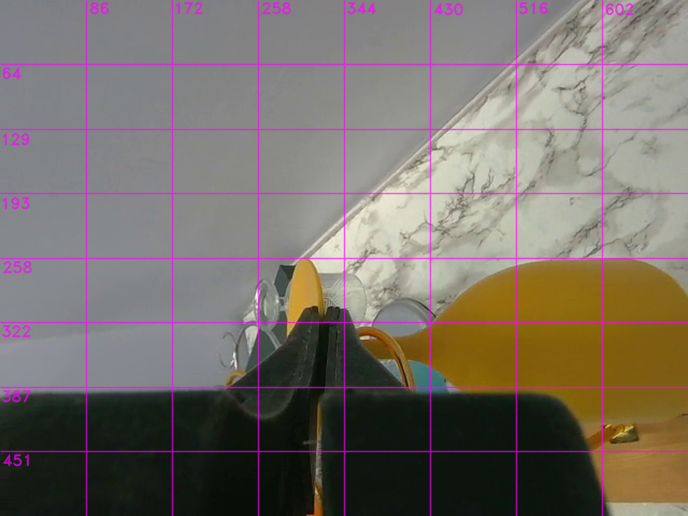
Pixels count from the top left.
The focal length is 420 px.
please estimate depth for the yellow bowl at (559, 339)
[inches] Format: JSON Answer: {"result_in": 5.7}
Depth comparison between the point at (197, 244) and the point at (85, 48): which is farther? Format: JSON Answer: {"result": "point at (197, 244)"}
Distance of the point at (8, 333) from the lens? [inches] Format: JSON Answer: {"result_in": 33.9}
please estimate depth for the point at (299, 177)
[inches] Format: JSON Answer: {"result_in": 23.9}
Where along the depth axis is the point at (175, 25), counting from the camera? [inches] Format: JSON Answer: {"result_in": 13.7}
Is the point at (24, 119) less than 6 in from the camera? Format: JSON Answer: {"result": false}
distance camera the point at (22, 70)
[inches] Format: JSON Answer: {"result_in": 13.8}
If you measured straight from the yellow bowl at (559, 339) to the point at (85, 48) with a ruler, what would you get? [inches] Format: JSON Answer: {"result_in": 16.1}
